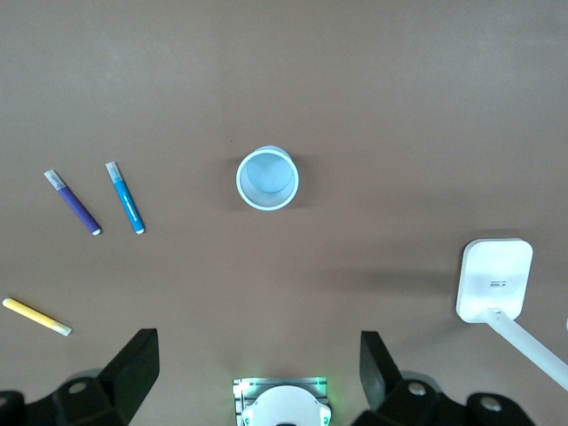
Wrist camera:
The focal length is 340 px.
Hey, is the hand aimed at the cup to within about 0.05 m? (yes/no)
Answer:
No.
Estimate the distance from the camera to the cup. (in m)
Answer:
0.582 m.
